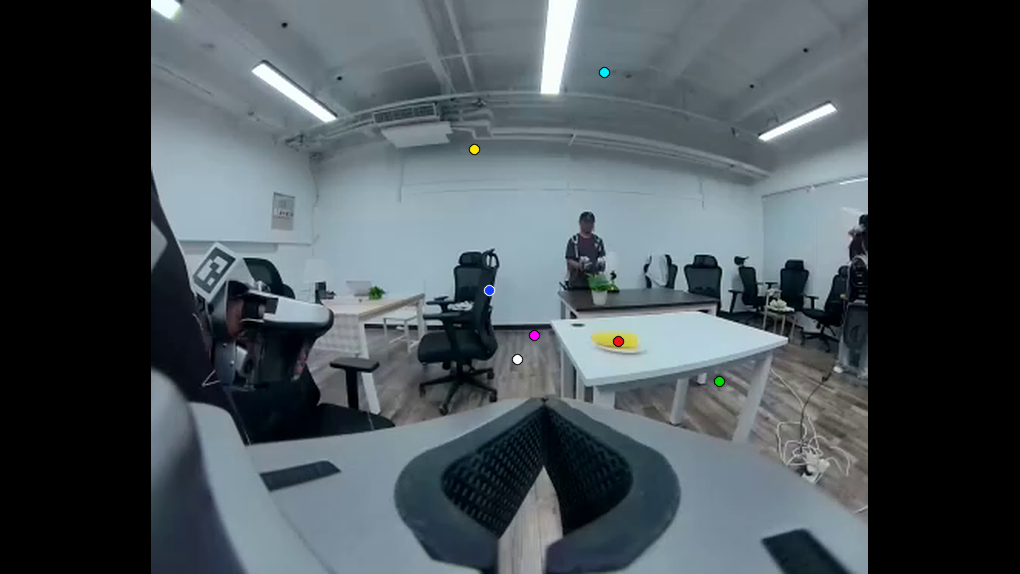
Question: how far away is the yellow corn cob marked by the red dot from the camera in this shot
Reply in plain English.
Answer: The yellow corn cob marked by the red dot is at a depth of 72 cm.

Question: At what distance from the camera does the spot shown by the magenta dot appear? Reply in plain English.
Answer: The distance from the camera to the spot shown by the magenta dot is 323 cm.

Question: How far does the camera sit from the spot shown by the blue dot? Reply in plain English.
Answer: Looking through the camera, the spot shown by the blue dot is about 165 cm away.

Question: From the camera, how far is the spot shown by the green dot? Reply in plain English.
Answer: The camera is separated from the spot shown by the green dot by 148 cm.

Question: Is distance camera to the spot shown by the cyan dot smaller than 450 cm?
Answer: yes

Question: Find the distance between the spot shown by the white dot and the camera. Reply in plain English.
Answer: Relative to the camera, the spot shown by the white dot sits at a depth of 246 cm.

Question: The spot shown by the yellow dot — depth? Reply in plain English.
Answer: The distance between the camera and the spot shown by the yellow dot comes out to 342 cm.

